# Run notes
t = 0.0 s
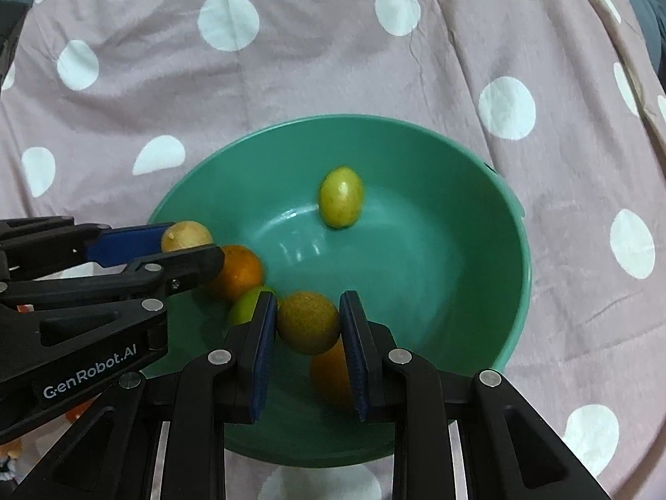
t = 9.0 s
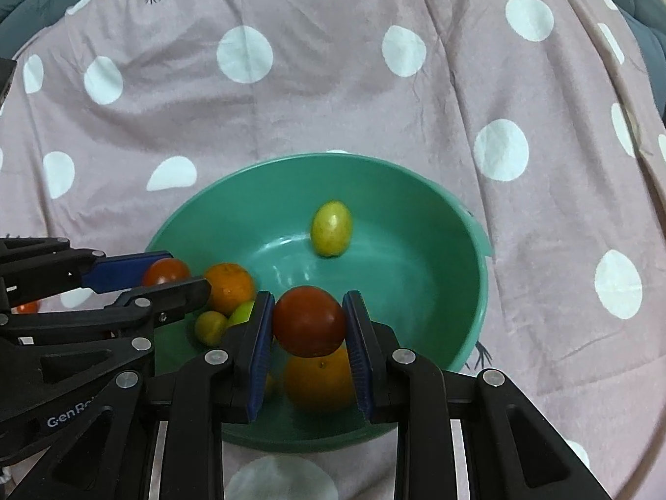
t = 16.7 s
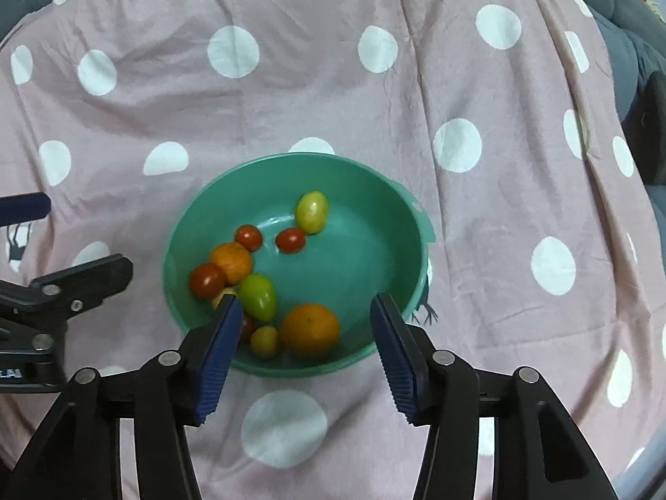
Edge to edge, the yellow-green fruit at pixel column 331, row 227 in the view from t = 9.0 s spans 3 centimetres.
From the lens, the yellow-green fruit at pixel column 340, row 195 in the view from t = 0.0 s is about 21 centimetres away.
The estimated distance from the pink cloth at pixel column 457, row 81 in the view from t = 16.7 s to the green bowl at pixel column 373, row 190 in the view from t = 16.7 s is 21 centimetres.
